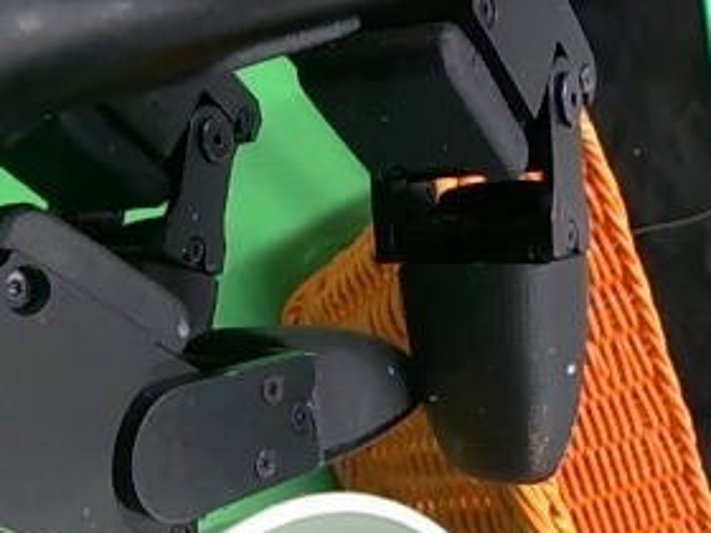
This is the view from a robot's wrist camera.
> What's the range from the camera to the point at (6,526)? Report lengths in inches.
around 3.3 in
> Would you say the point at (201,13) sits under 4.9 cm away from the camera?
no
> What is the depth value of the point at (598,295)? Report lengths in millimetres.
around 437 mm
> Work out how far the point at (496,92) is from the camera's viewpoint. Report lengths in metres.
around 0.118 m
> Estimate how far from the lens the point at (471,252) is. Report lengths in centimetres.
around 14.0 cm
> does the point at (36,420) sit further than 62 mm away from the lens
yes
